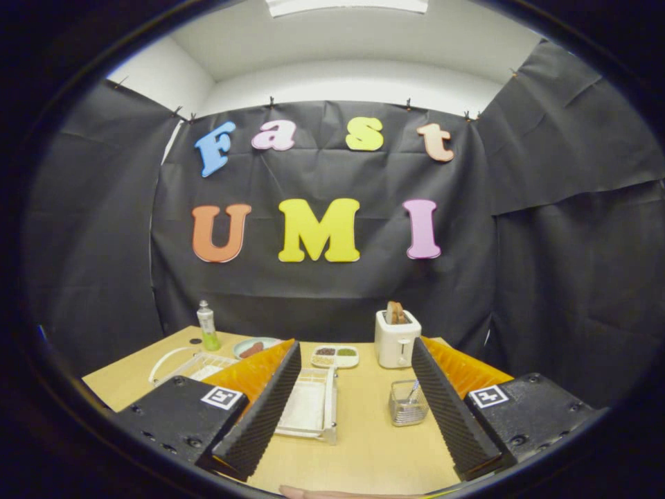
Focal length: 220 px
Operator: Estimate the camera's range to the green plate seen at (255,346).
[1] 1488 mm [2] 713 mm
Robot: 2
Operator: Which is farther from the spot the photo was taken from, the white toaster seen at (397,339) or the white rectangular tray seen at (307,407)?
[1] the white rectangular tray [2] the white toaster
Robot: 2
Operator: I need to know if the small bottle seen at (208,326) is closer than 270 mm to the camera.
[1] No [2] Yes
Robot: 1
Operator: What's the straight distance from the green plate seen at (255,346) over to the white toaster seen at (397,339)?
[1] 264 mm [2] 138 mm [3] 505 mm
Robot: 3
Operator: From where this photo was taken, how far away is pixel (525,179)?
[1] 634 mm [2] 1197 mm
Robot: 1
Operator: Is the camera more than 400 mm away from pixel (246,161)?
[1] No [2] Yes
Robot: 2
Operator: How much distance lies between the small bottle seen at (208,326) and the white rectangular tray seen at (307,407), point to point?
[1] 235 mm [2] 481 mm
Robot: 2
